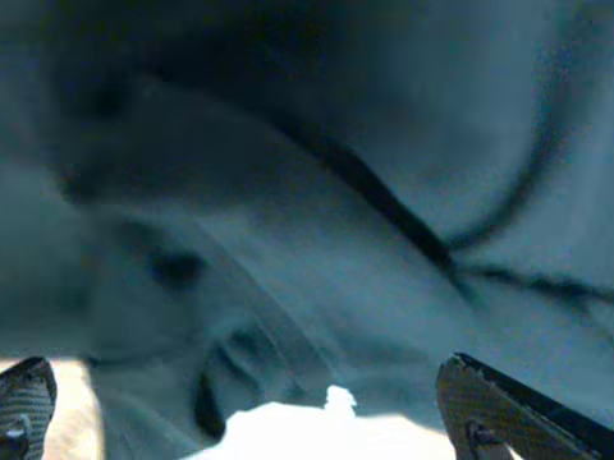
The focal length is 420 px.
Forward distance along the gripper's axis, fingertips to the bluish garment at <285, 197>?

Still 7.8 centimeters.

pointing line of jaws within 1 centimeter of the bluish garment at <285, 197>

No

